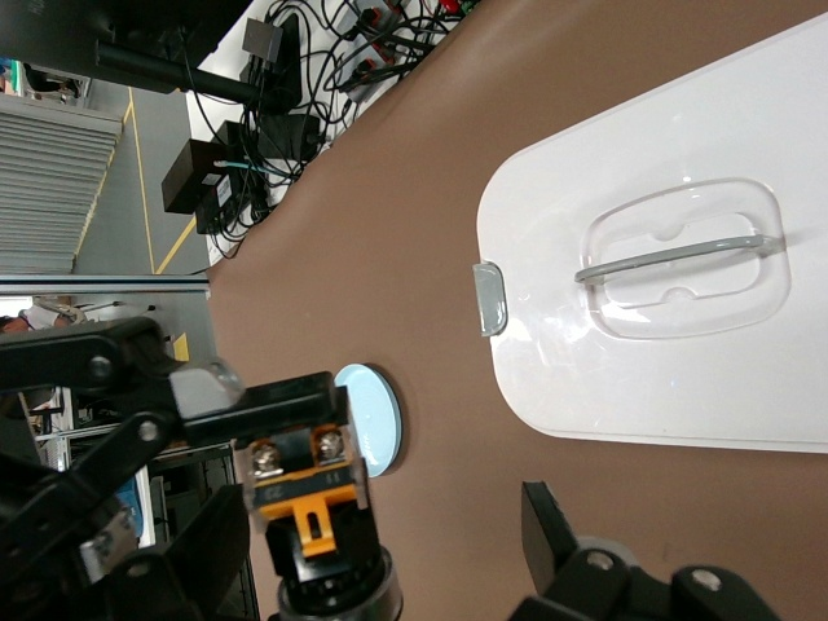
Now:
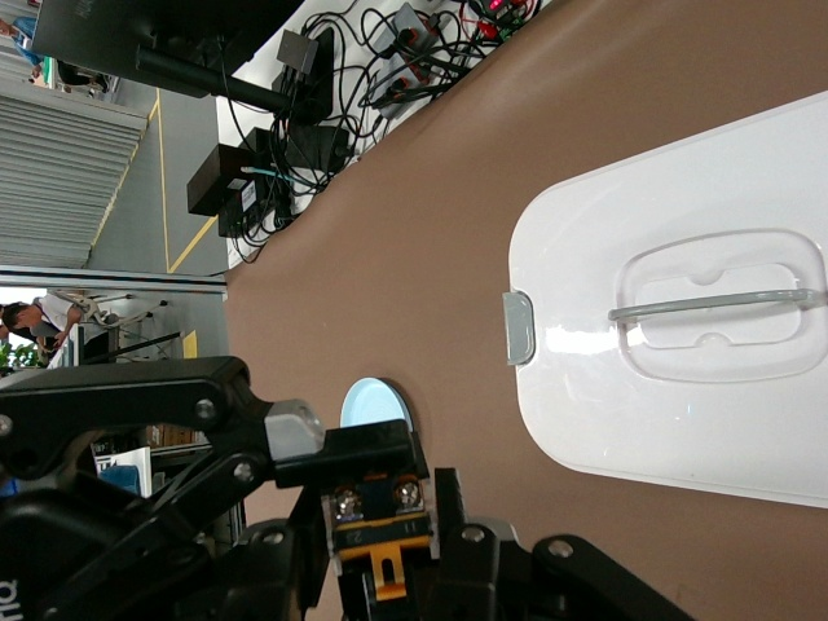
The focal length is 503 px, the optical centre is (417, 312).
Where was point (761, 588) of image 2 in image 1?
[742, 539]
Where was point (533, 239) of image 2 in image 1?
[500, 209]
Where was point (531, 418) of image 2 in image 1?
[507, 388]
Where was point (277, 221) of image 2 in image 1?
[254, 214]
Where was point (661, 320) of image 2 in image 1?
[627, 278]
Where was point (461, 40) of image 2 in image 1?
[423, 16]
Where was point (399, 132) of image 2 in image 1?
[368, 115]
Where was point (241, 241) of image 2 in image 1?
[220, 237]
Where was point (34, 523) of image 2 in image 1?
out of view
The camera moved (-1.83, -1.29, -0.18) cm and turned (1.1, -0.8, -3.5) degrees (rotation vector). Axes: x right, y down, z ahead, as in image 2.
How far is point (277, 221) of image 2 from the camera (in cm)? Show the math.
Match in image 1: (254, 214)
Lens distortion: small
Without the rotation = (254, 214) rotated by (-1.1, 0.8, 3.5) degrees = (268, 215)
Disparity in x = 268 − 277 = -9 px, too small to triangulate
Estimated depth ≈ 110.0 cm
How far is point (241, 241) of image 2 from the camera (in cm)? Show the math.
Match in image 1: (220, 237)
Lens distortion: small
Without the rotation = (220, 237) rotated by (-1.1, 0.8, 3.5) degrees = (233, 236)
Disparity in x = 233 − 241 = -8 px, too small to triangulate
Estimated depth ≈ 124.8 cm
